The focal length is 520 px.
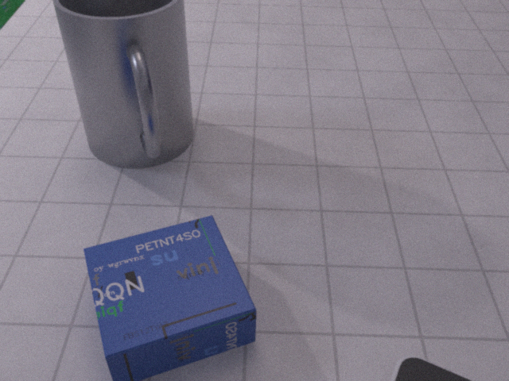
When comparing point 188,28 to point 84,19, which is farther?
point 188,28

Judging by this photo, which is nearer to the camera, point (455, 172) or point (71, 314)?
point (71, 314)

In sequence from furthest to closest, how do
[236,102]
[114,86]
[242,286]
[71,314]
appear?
[236,102], [114,86], [71,314], [242,286]

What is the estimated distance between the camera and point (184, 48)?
1.124 ft

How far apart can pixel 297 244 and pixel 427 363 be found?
0.334ft

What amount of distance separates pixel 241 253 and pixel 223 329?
0.070 meters

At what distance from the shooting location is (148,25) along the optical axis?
30.4 cm

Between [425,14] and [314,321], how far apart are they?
1.383ft

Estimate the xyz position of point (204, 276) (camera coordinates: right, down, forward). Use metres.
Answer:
(-0.025, 0.044, 0.263)

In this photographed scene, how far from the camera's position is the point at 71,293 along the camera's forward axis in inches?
11.43

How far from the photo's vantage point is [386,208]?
345 mm

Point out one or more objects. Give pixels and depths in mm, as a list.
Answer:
- box (168, 299): 253 mm

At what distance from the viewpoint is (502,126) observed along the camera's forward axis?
1.368 ft

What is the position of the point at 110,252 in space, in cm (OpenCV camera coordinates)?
(-7.6, 3.3, 27.4)

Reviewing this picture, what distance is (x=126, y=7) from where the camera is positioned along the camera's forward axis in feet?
1.206

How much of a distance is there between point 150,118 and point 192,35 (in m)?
0.249

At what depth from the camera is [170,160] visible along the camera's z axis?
1.236 ft

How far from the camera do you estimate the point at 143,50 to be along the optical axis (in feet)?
1.001
